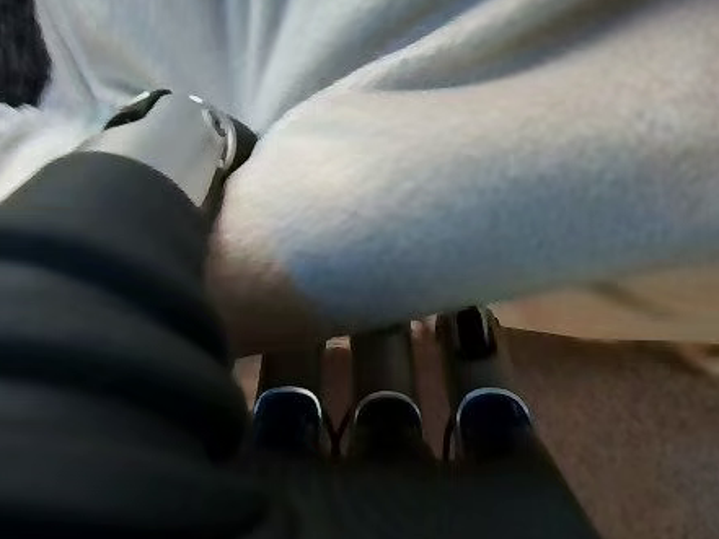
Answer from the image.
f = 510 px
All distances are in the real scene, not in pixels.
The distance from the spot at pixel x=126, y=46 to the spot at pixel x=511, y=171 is 87 mm.
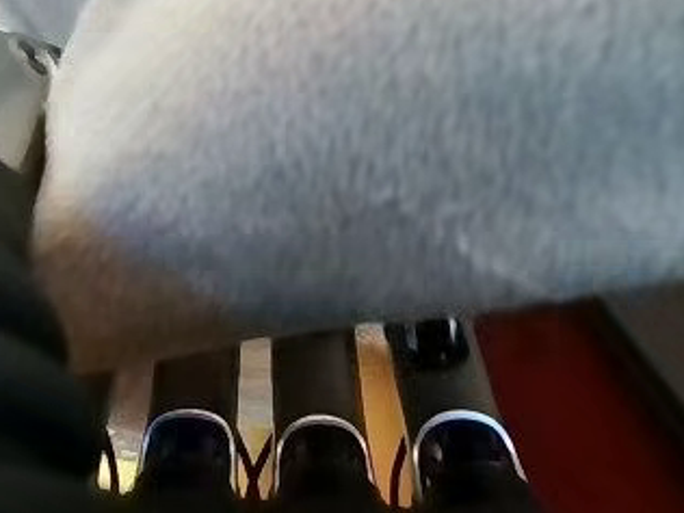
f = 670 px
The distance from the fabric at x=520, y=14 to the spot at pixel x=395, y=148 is 17 mm.
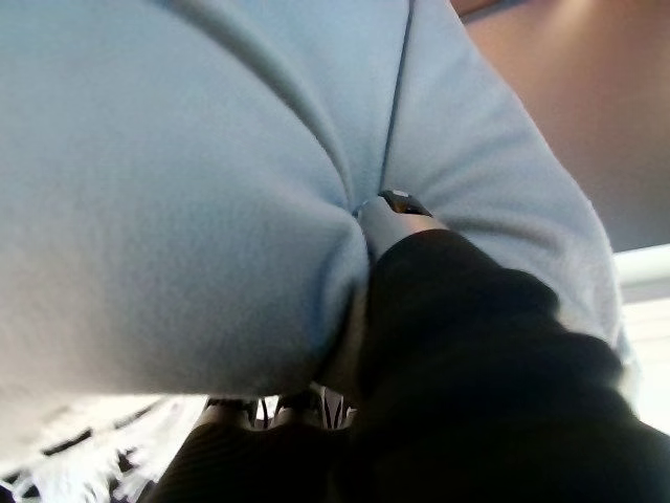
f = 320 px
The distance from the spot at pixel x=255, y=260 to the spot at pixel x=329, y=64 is 67 mm.
